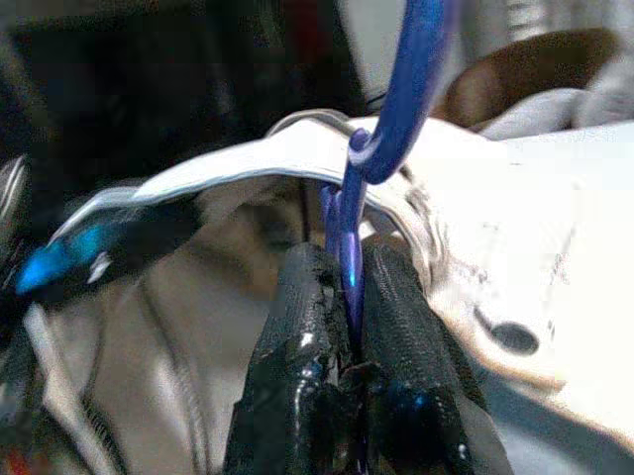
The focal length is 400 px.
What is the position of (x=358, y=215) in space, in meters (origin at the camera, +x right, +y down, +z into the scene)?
(0.009, -0.004, 0.085)

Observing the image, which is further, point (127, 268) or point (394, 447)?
point (127, 268)

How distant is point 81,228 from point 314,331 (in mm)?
127

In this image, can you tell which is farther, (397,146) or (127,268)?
(127,268)

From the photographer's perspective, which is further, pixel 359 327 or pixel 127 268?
pixel 127 268

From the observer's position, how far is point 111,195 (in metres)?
0.151

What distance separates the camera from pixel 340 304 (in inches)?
2.88

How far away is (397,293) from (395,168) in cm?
2.3

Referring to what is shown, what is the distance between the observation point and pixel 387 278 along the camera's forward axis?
0.075 m

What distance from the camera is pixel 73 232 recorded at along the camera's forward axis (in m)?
0.154

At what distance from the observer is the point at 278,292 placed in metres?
0.075

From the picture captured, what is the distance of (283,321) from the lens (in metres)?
0.067

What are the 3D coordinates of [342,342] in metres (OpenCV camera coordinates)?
(0.005, 0.018, 0.067)

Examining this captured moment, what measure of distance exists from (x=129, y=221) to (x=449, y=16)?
13.5cm

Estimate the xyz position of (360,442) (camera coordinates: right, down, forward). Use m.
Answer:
(0.007, 0.032, 0.063)

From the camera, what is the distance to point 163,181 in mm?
147

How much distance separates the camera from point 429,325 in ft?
0.220

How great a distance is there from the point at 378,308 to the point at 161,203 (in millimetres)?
109

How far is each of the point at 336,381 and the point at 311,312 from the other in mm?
12

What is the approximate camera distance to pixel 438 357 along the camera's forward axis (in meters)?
0.061
